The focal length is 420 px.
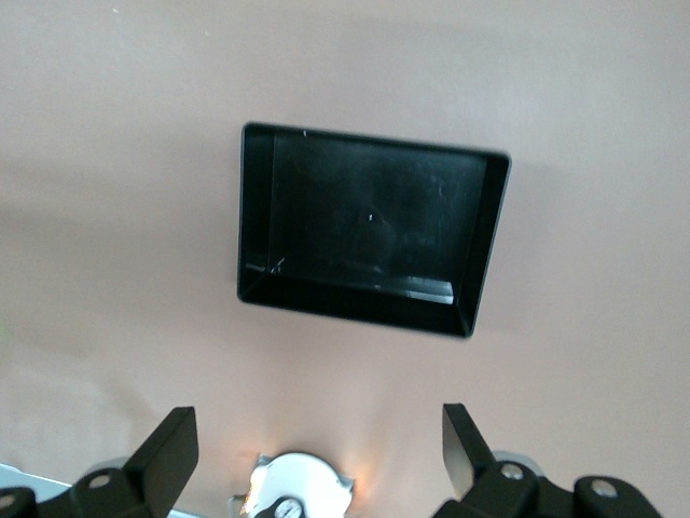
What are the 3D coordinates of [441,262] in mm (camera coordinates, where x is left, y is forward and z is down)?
(-140, 623, 3)

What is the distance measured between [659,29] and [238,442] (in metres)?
0.90

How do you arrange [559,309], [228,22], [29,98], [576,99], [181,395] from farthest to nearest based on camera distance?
[181,395]
[29,98]
[559,309]
[228,22]
[576,99]

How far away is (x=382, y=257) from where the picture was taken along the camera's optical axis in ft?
2.09

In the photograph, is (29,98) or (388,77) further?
(29,98)

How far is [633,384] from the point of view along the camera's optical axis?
623mm

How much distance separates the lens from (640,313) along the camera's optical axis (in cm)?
59.0

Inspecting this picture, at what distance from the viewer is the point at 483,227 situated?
556 mm

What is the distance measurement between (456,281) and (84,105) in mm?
634

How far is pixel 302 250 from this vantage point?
2.155 ft

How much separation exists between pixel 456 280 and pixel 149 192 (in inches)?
19.85

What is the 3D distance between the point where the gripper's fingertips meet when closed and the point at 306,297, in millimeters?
461

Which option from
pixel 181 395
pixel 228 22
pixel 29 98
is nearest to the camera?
pixel 228 22

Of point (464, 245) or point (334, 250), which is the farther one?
point (334, 250)

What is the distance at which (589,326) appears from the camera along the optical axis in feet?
2.00

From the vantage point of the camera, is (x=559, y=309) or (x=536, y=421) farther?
(x=536, y=421)

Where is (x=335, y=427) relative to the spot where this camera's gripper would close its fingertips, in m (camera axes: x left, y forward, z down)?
(0.010, 0.577, 0.238)

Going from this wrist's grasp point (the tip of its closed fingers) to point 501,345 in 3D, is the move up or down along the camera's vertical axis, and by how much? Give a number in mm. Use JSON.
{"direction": "down", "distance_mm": 72}

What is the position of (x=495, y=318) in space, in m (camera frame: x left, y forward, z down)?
(-0.224, 0.632, 0.088)

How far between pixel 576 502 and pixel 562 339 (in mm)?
593

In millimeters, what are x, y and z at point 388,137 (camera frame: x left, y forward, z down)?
(-57, 580, -171)

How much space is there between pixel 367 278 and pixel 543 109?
0.34 metres

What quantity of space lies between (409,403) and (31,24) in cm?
82.7

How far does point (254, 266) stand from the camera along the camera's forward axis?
2.049 feet

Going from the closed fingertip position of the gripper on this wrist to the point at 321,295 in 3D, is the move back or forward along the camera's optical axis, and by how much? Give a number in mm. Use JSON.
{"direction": "forward", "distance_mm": 468}

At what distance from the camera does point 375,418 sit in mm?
720

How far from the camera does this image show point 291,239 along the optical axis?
0.65m
